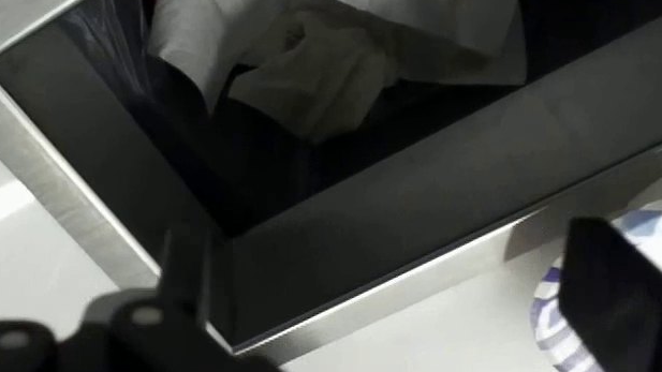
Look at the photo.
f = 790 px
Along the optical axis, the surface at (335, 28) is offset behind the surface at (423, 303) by 155 mm.
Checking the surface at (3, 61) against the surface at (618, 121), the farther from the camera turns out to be the surface at (618, 121).
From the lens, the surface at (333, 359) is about 339 mm away.
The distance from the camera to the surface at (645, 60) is 332 mm.
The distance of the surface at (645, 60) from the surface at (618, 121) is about 37 mm.
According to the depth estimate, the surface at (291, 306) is 321 mm from the camera.
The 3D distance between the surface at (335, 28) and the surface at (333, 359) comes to 223 mm.
